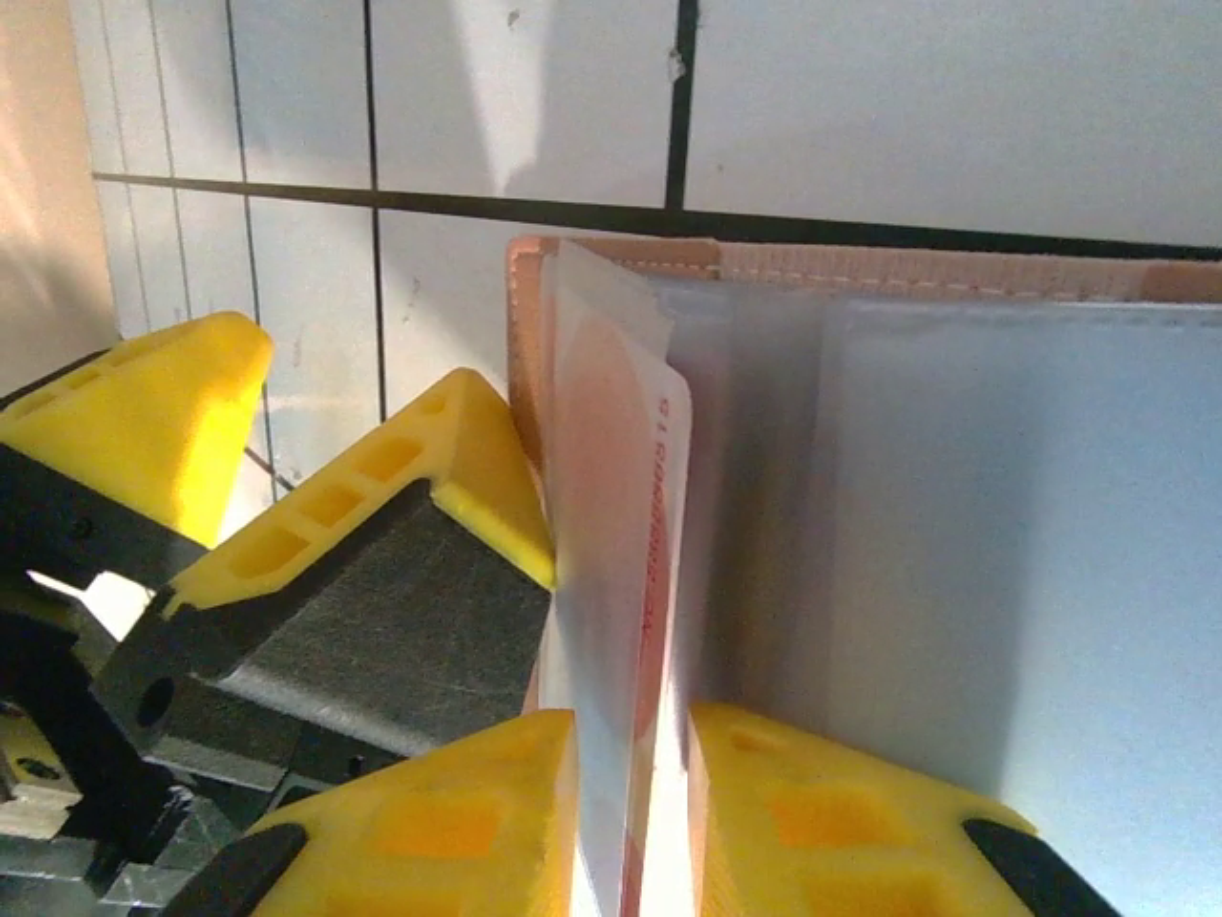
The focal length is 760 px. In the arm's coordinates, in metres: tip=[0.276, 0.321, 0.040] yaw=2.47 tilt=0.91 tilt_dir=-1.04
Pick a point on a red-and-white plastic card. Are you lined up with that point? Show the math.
Red-and-white plastic card: at (617, 574)
Going straight down, the gripper lands at: (708, 706)
Error right in the picture ≈ -0.012 m
Error up in the picture ≈ 0.017 m
Picture right, in the arm's axes = (cos(yaw), sin(yaw)) = (cos(2.47), sin(2.47)) = (-0.783, 0.622)
Picture up, in the arm's axes = (-sin(yaw), cos(yaw)) = (-0.622, -0.783)
Move = error right × picture right + error up × picture up = -0.012 × (-0.783, 0.622) + 0.017 × (-0.622, -0.783) = (-0.001, -0.021) m
Goal = tip + move = (0.276, 0.321) + (-0.001, -0.021) = (0.275, 0.300) m
Distance to move = √((-0.001)² + (-0.021)²) = 0.021 m
Lined up (within 0.02 m)? 0.021 ≥ 0.02, so no
